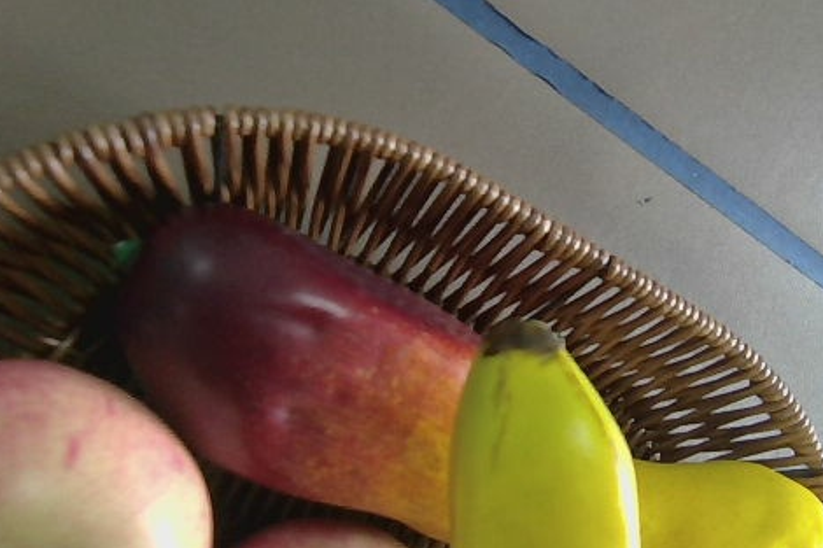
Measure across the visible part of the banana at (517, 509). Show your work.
Actual size ≈ 2.6 cm
Edges: (452, 509), (636, 509)
Apparent size = 636 − 452 = 184 px
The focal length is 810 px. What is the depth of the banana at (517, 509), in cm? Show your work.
Depth = focal length × actual size / apparent size = 810 × 2.6 / 184 = 11.4 cm
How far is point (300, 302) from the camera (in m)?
0.183
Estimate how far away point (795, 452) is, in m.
0.259
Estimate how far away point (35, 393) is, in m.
0.163
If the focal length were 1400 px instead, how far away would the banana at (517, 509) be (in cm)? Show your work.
Depth = focal length × actual size / apparent size = 1400 × 2.6 / 184 = 19.8 cm
